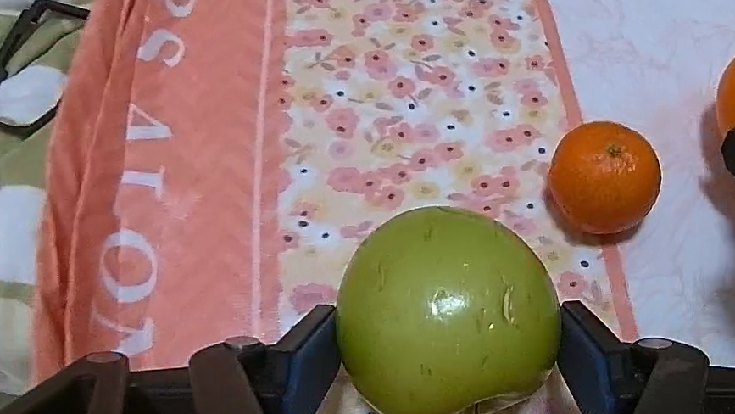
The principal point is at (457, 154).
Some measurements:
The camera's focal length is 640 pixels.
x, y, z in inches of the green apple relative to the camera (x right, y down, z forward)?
(0.0, 1.1, 5.1)
